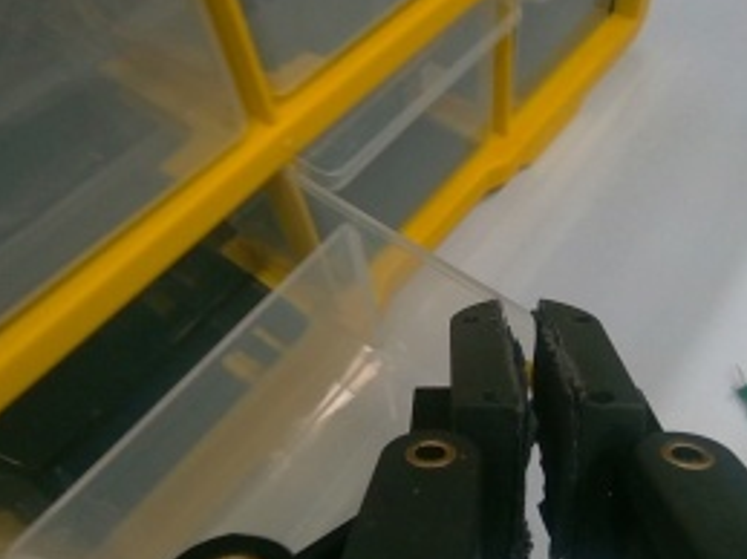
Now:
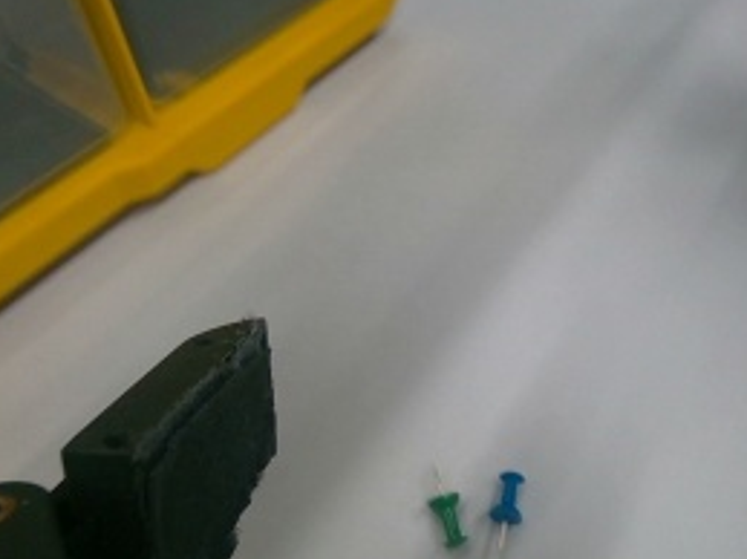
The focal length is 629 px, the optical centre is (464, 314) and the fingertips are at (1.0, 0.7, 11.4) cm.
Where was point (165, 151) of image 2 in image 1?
[517, 152]
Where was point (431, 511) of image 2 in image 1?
[738, 396]
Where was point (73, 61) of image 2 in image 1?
[463, 95]
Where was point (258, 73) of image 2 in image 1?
[563, 91]
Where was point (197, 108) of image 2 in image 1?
[530, 118]
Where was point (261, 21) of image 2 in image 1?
[562, 51]
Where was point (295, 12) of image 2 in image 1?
[580, 42]
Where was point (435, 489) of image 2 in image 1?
[740, 381]
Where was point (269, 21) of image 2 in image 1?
[566, 51]
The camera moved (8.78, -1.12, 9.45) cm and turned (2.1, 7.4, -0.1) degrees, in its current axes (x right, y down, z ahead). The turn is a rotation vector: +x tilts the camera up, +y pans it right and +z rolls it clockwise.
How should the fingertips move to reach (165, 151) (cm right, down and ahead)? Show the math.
Match in image 1: (517, 152)
Lens distortion: small
With the camera's turn undone = (517, 152) rotated by (-2.1, -7.4, 0.1) degrees = (436, 177)
Parallax in x = 436 − 165 = 271 px
Pixels from centre = 436 − 464 = -28 px
Depth = (focal length × move right − pixels from centre × move ahead) ÷ parallax = (629 × 8.78 − (-28) × 9.45) ÷ 271 = (5522.62 − (-264.6)) ÷ 271 = 5787.22 ÷ 271 = 21.4 cm
Right of the camera = (x − centre x) × depth ÷ focal length = (165 − 464) × 21.4 ÷ 629 = -10.2 cm
Down from the camera = (y − centre y) × depth ÷ focal length = (151 − 314) × 21.4 ÷ 629 = -5.5 cm
From the fingertips = (right, down, depth) − fingertips = (-10.2, -5.5, 21.4) − (1.0, 0.7, 11.4) = (-11.2, -6.2, 10.0) cm
Would closing now pinch that exact spot? no
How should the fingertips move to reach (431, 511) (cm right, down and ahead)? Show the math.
Match in image 1: (738, 396)
Lens distortion: small
With the camera's turn undone = (738, 396) rotated by (-2.1, -7.4, 0.1) degrees = (647, 416)
Parallax in x = 647 − 431 = 216 px
Pixels from centre = 647 − 464 = 183 px
Depth = (focal length × move right − pixels from centre × move ahead) ÷ parallax = (629 × 8.78 − 183 × 9.45) ÷ 216 = (5522.62 − 1729.35) ÷ 216 = 3793.27 ÷ 216 = 17.6 cm
Right of the camera = (x − centre x) × depth ÷ focal length = (431 − 464) × 17.6 ÷ 629 = -0.9 cm
Down from the camera = (y − centre y) × depth ÷ focal length = (511 − 314) × 17.6 ÷ 629 = 5.5 cm
From the fingertips = (right, down, depth) − fingertips = (-0.9, 5.5, 17.6) − (1.0, 0.7, 11.4) = (-1.9, 4.8, 6.2) cm
Would closing now pinch that exact spot? no
